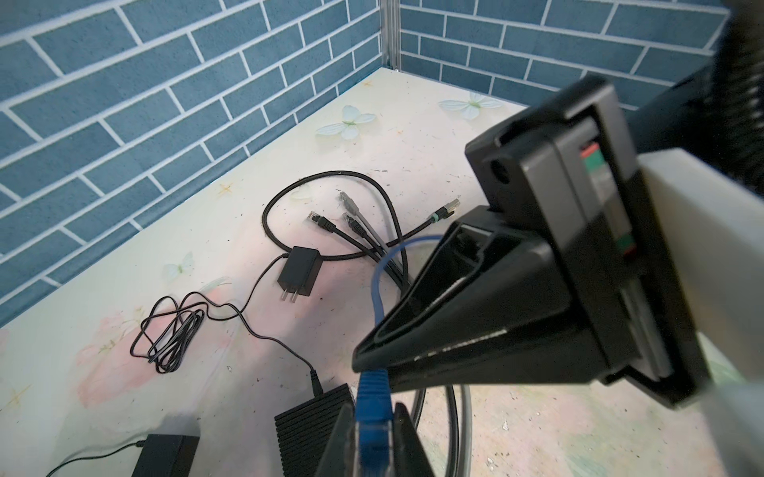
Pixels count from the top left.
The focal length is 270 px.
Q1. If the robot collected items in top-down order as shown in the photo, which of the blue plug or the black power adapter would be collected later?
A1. the blue plug

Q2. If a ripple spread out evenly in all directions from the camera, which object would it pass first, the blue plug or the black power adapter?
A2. the blue plug

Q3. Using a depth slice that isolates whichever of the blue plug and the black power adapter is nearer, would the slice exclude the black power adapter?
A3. yes

